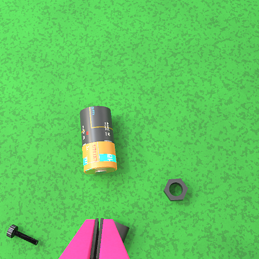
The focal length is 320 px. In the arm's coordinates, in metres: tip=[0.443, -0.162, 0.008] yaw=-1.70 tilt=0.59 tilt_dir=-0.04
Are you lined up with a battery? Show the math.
Battery: pixel (98, 140)
Spot straight below the gripper: (119, 230)
Gap right in the picture ≈ -0.016 m
Gap up in the picture ≈ 0.066 m
Picture right, in the arm's axes = (cos(yaw), sin(yaw)) = (cos(-1.70), sin(-1.70)) = (-0.129, -0.992)
Picture up, in the arm's axes = (-sin(yaw), cos(yaw)) = (0.992, -0.129)
Move = gap right · picture right + gap up · picture up = -0.016 · (-0.129, -0.992) + 0.066 · (0.992, -0.129) = (0.068, 0.007) m
New position = tip + move = (0.443, -0.162) + (0.068, 0.007) = (0.511, -0.155) m
Distance to move = √(0.068² + 0.007²) = 0.068 m
Lined up (within 0.02 m)? 0.068 ≥ 0.02, so no
